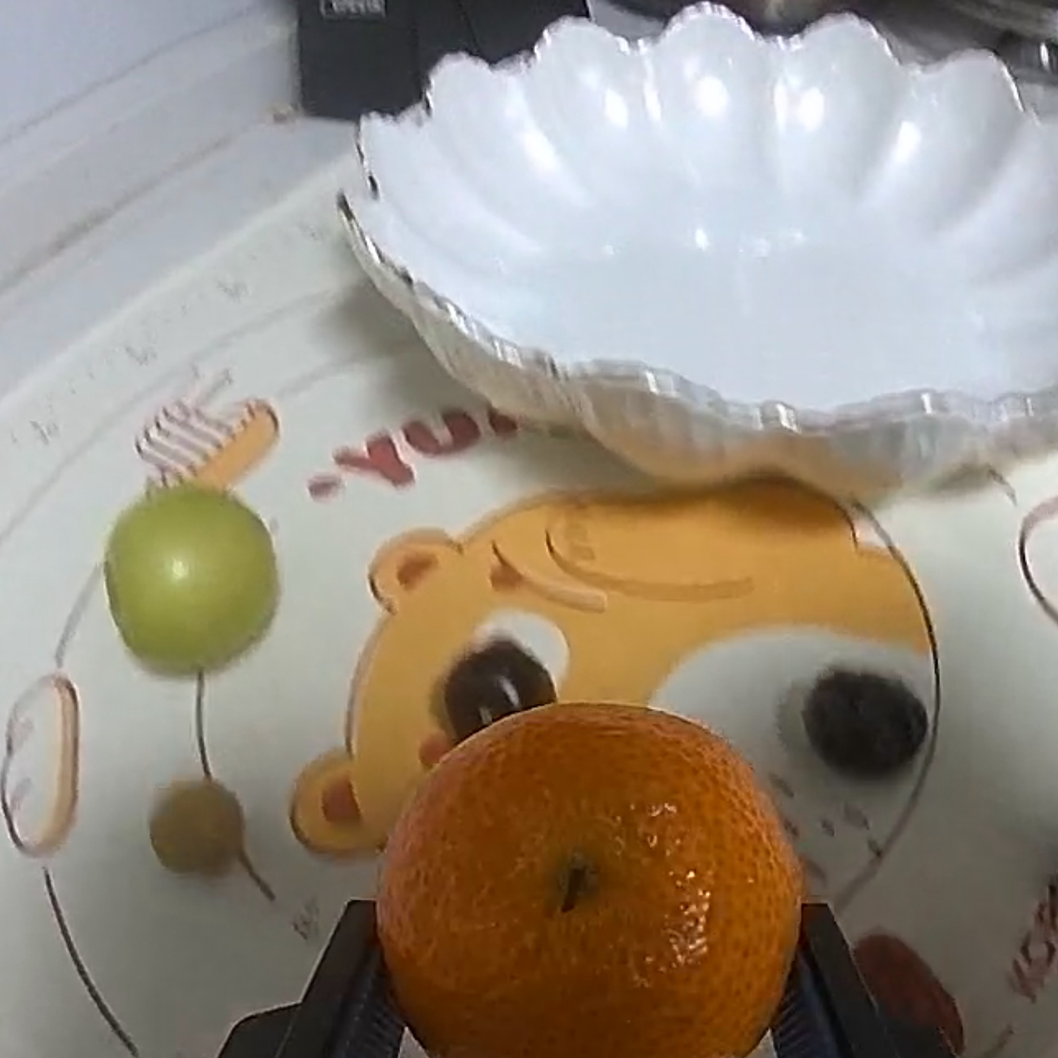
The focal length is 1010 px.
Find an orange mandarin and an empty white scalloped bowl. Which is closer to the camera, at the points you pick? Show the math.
Orange mandarin: pixel (588, 909), depth ≈ 9.3 cm
Empty white scalloped bowl: pixel (770, 259), depth ≈ 36.2 cm
Comparison: 9.3 < 36.2
Closer: orange mandarin
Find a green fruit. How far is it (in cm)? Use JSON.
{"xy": [191, 580], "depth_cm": 23.7}
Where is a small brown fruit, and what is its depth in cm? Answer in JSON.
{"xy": [196, 825], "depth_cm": 22.2}
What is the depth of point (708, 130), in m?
0.385
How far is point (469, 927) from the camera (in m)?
0.095
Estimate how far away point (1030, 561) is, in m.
0.276
